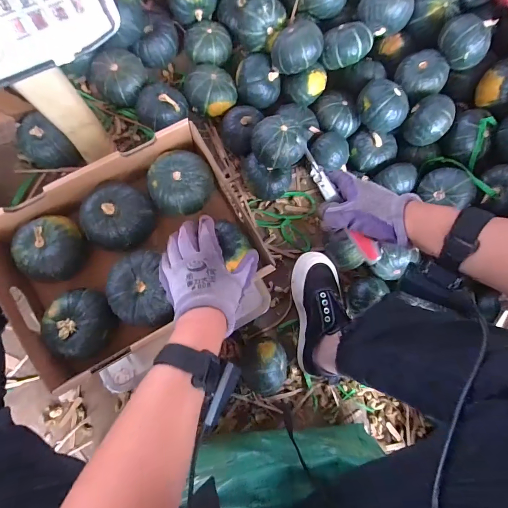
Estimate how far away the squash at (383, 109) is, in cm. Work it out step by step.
Edge pixels: (380, 78), (380, 134)
Actual size ≈ 10.5 cm
Apparent size = 134 - 78 = 56 px
Focal length ≈ 320 px
Distance from the camera = focal length × actual size / apparent size = 320 × 10.5 / 56 = 60.0 cm
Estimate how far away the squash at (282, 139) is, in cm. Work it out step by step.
Edge pixels: (251, 142), (306, 142)
Actual size ≈ 9.8 cm
Apparent size = 306 - 251 = 55 px
Distance from the camera = focal length × actual size / apparent size = 320 × 9.8 / 55 = 57.0 cm
